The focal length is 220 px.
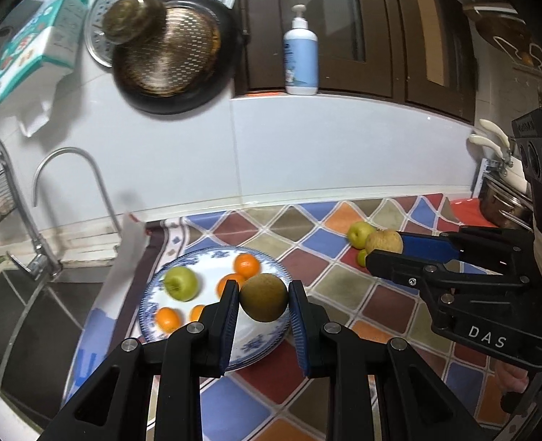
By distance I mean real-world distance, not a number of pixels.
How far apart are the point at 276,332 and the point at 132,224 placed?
12.27 inches

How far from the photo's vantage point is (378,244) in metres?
0.141

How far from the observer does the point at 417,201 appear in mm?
445

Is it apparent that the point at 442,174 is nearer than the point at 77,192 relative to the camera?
No

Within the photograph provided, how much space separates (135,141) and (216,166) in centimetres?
16.7

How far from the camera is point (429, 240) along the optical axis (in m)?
0.130

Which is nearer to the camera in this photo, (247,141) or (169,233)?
(247,141)

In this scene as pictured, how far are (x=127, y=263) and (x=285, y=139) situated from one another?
1.167 ft

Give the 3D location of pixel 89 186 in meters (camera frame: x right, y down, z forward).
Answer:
(-0.387, -0.079, 0.355)

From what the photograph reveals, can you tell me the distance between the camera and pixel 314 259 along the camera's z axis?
35.4cm

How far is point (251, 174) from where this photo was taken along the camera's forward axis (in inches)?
16.12

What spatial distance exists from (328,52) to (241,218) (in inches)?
15.75

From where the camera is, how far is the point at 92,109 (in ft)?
0.916

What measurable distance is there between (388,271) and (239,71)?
421 mm

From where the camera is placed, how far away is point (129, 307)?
26.9 cm

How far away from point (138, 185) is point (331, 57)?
1.567 feet

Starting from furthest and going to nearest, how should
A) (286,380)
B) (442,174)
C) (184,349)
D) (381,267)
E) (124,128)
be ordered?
1. (442,174)
2. (124,128)
3. (286,380)
4. (381,267)
5. (184,349)

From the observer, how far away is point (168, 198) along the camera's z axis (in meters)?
0.406

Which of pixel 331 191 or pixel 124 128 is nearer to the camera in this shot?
pixel 124 128

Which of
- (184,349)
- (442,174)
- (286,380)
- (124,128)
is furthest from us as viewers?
(442,174)

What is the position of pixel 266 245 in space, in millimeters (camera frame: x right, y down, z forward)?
(-9, 44, 392)

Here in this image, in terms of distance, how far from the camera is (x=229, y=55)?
27.1 cm

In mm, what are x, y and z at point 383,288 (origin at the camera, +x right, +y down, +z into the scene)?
(167, 99, 287)
